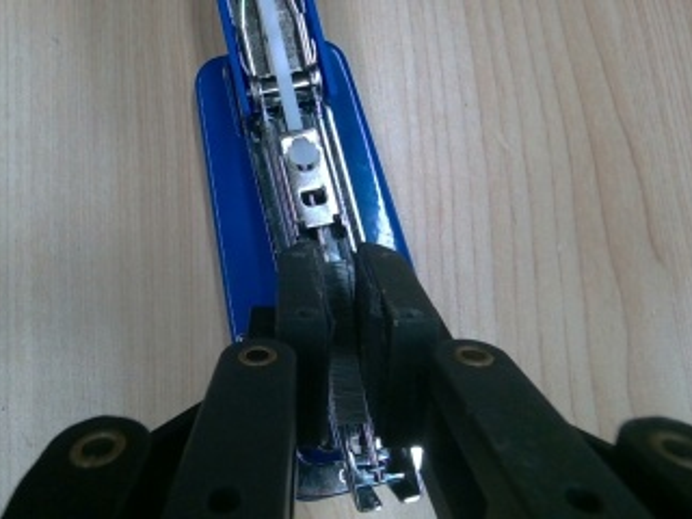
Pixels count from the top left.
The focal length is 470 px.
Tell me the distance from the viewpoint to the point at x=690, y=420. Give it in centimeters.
15.9
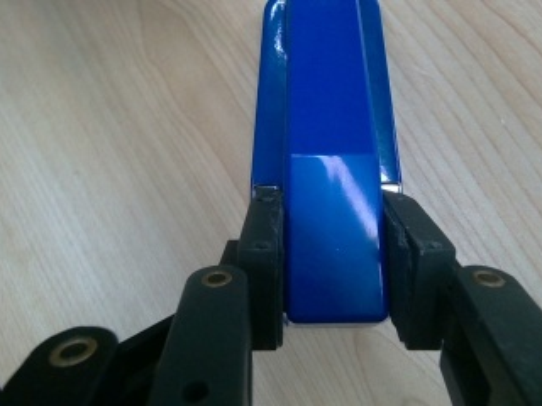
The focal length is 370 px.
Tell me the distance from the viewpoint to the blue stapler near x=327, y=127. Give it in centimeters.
9.5
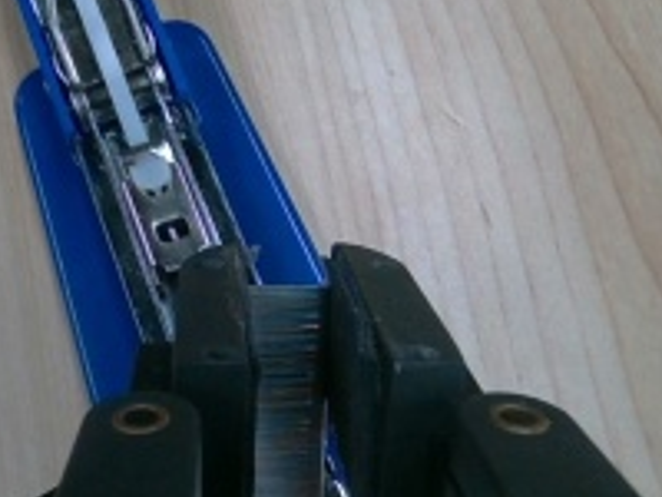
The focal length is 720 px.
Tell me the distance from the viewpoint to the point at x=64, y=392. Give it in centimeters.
15.0
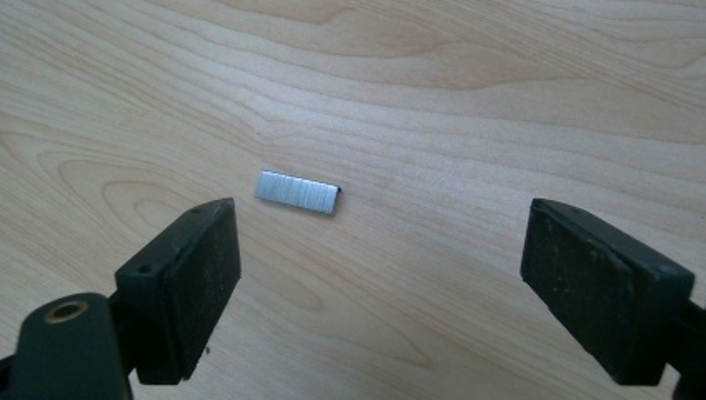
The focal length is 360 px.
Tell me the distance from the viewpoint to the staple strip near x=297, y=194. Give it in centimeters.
15.5
